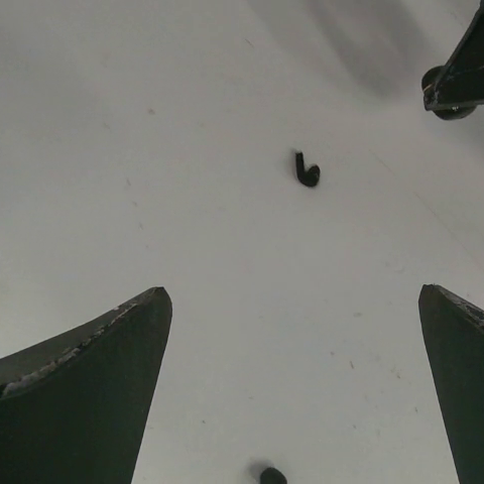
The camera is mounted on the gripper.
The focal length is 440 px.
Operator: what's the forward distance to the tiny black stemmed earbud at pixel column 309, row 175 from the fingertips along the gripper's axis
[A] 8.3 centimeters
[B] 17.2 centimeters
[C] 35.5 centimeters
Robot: B
